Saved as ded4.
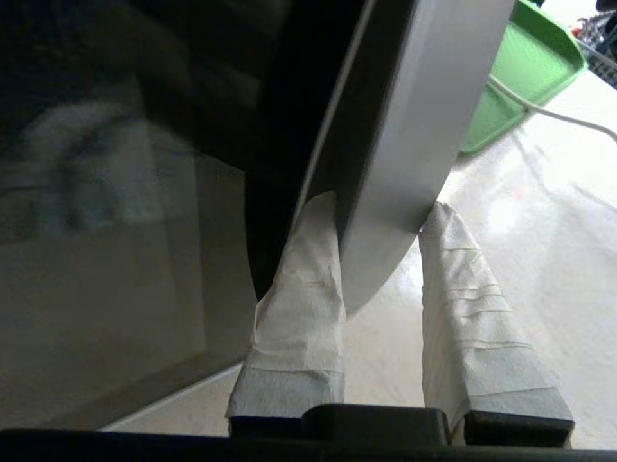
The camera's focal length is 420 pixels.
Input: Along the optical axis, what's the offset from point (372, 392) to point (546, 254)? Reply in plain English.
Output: Behind point (372, 392), at a greater camera distance, sits point (546, 254), by 101 millimetres.
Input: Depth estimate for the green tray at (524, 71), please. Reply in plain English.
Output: In camera coordinates, the green tray at (524, 71) has a depth of 536 millimetres.
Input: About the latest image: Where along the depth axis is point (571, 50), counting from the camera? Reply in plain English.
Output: Point (571, 50) is at a depth of 575 millimetres.
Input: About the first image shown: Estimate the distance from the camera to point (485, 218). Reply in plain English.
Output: The distance between the lens and point (485, 218) is 382 millimetres.
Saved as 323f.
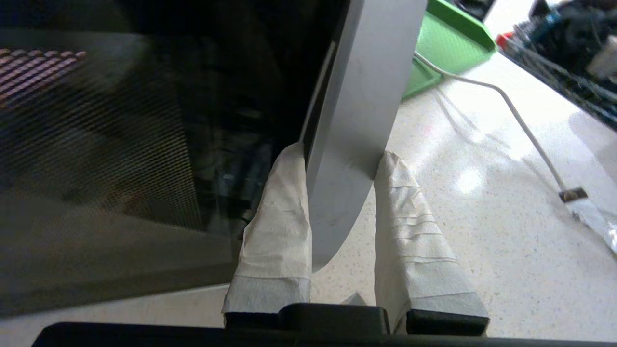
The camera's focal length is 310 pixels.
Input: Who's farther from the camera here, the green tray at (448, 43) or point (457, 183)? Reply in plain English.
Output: Of the green tray at (448, 43) and point (457, 183), the camera is farther from the green tray at (448, 43).
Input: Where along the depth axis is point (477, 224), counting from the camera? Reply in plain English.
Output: The depth at point (477, 224) is 380 millimetres.
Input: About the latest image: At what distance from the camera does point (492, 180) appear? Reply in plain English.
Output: In camera coordinates, point (492, 180) has a depth of 431 millimetres.
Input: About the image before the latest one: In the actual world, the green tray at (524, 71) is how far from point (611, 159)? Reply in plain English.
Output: Straight-line distance, the green tray at (524, 71) to point (611, 159): 164 millimetres.
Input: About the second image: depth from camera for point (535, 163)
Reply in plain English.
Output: Point (535, 163) has a depth from the camera of 468 millimetres.
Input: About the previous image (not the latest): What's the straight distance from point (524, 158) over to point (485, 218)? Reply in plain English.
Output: The real-world distance between point (524, 158) and point (485, 218) is approximately 113 millimetres.
